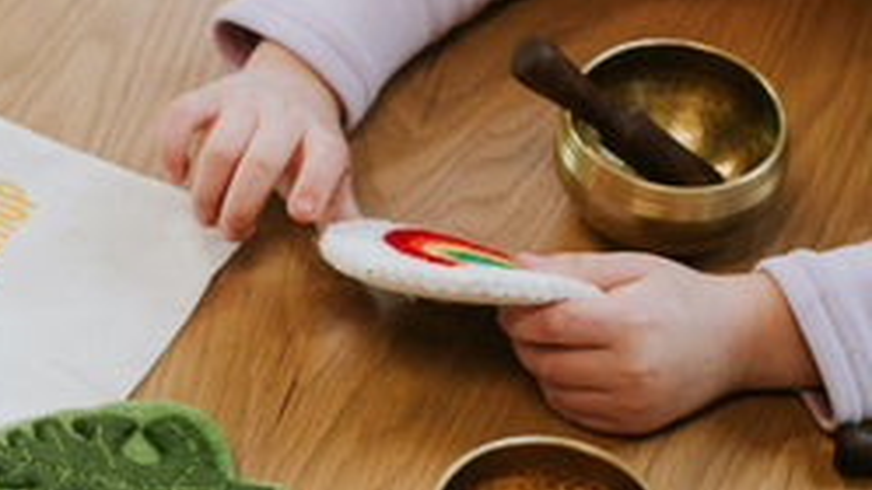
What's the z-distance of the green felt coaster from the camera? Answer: 108.8 cm
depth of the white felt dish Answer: 108.9 cm
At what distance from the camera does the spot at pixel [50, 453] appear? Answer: 109.1 cm
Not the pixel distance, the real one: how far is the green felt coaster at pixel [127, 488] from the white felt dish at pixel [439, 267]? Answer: 13.2 cm
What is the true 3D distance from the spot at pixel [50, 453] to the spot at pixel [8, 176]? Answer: 13.9 cm
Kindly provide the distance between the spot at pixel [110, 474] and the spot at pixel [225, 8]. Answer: 22.3 cm
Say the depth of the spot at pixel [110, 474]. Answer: 109.1 cm
